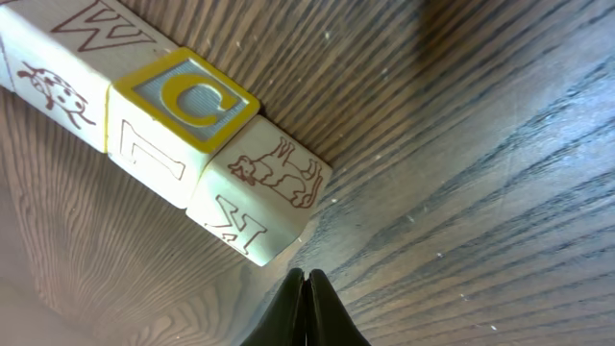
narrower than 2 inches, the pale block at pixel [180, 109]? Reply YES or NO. YES
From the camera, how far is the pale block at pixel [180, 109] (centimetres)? 8.2 centimetres
